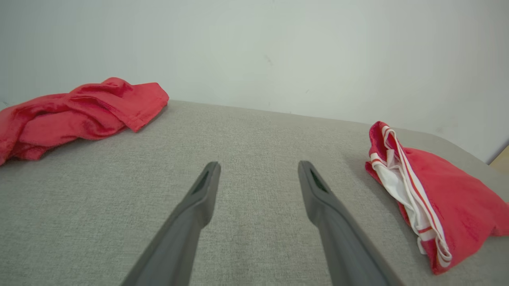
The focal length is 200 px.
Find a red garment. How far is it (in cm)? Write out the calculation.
Pixel: (89, 113)
Opposite edges: (72, 90), (86, 138)
Size in the image = √((86 - 72)² + (138 - 90)²) = 50 px
Physical size ≈ 6.3 cm
Depth = focal length · physical size / size in the image = 200 · 6.3 / 50 = 25.2 cm
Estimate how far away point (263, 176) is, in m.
0.245
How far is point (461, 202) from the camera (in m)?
0.227
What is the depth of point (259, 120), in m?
0.378
